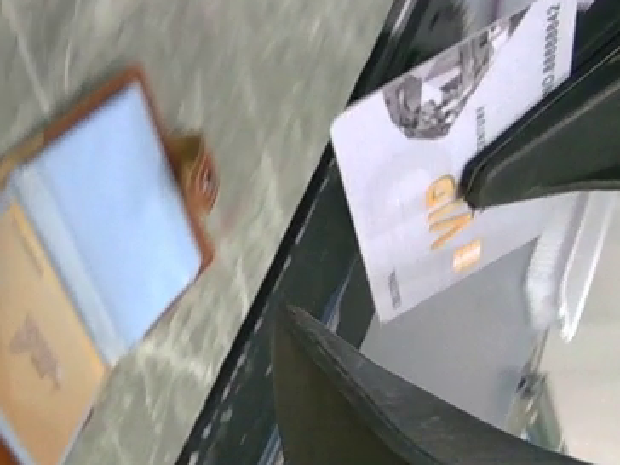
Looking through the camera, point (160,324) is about 333 millimeters away.
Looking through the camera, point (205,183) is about 315 millimeters away.
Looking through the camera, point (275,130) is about 402 millimeters away.
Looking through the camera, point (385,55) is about 507 millimeters away.
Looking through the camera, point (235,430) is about 394 millimeters away.
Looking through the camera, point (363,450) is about 91 millimeters away.
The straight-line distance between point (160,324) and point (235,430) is 92 millimeters.
